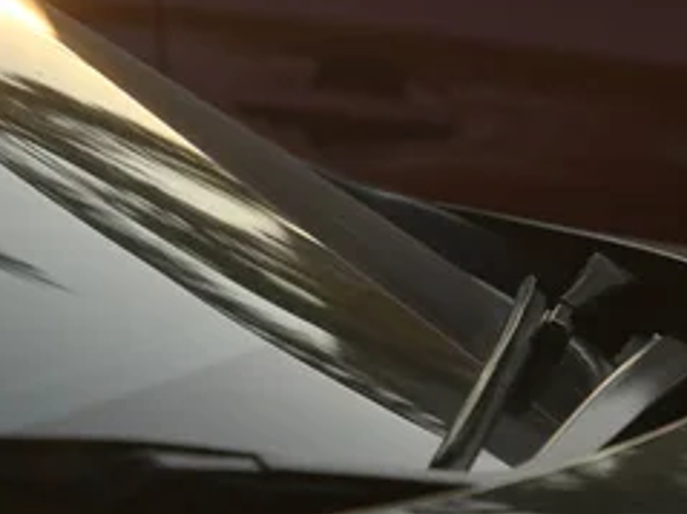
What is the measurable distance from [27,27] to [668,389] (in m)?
0.66

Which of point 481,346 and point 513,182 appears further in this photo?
point 513,182

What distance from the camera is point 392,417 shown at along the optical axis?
2313mm

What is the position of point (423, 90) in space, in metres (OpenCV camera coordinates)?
(0.10, -0.20, 4.27)

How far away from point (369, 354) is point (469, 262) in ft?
2.06

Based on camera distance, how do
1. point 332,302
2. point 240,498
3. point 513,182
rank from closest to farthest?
point 240,498
point 332,302
point 513,182

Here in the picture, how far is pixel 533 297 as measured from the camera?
2743mm

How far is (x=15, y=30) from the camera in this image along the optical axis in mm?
2781

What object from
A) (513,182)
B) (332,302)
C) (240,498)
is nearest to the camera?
(240,498)

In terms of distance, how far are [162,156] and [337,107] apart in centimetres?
165

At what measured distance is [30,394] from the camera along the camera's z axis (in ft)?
6.70

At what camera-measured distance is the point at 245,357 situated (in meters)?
2.27

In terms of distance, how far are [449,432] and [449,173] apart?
1.94 m

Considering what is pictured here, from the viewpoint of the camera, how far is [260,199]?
9.02 ft

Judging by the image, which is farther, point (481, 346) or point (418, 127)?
point (418, 127)

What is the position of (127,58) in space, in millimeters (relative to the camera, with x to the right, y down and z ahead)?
(-184, -169, 3063)

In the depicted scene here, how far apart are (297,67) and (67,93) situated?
165 centimetres

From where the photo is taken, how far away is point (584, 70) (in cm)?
424

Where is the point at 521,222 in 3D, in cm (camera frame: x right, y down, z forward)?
(15, -3, 314)

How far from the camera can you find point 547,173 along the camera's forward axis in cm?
423

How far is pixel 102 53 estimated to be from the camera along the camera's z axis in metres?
2.97

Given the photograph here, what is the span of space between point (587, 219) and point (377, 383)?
188 centimetres

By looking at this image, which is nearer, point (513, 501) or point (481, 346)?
point (513, 501)
